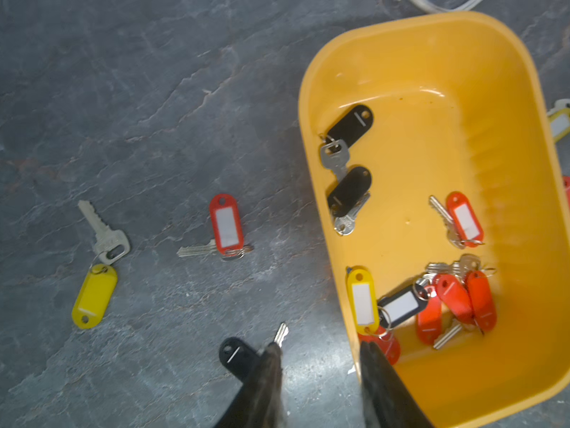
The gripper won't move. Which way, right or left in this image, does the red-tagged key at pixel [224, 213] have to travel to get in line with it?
right
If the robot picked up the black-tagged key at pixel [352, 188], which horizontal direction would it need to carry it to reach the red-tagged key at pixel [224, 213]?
left
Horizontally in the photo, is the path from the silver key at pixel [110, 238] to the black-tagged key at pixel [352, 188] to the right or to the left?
right
